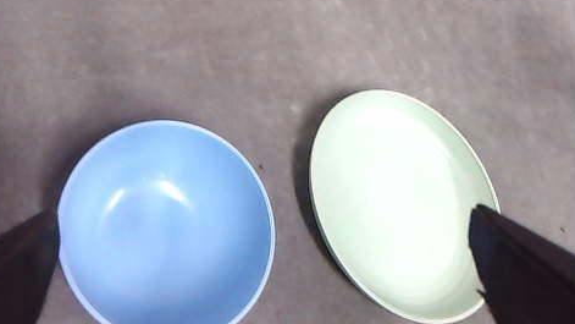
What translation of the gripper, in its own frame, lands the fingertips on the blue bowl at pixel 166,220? 7.1 centimeters left, 15.0 centimeters down, 22.6 centimeters forward.
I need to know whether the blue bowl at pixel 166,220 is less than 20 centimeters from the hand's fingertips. No.
